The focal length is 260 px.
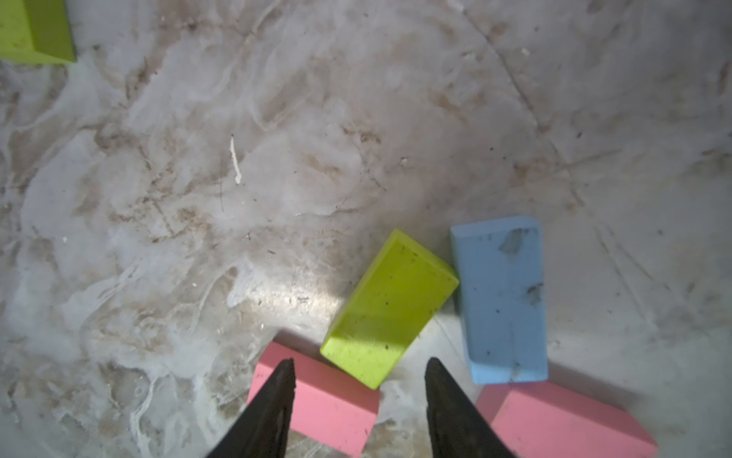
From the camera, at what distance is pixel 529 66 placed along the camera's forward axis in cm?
9.1

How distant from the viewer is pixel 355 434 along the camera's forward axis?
122 millimetres

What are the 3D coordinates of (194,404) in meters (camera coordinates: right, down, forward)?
(-0.099, 0.098, 0.152)

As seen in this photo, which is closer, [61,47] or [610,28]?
[610,28]

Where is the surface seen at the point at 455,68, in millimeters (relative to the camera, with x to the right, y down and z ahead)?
(35, -54, 94)

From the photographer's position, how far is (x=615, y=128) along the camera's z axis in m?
0.091

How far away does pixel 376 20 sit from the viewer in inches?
3.70

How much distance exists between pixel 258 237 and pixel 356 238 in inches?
1.84

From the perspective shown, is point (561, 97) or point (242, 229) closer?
point (561, 97)

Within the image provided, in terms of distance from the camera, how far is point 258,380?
0.399ft

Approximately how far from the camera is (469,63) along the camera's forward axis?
0.305ft

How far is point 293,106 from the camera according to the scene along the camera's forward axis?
10.5 centimetres

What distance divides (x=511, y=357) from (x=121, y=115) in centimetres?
19.3

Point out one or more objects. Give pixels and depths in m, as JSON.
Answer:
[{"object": "lime green brick", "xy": [390, 307], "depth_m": 0.104}, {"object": "light blue brick", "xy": [500, 302], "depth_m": 0.097}]

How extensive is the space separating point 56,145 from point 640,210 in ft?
0.842

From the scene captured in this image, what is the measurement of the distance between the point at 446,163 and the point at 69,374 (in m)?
0.251

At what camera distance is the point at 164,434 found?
0.162 m

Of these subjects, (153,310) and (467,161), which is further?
(153,310)
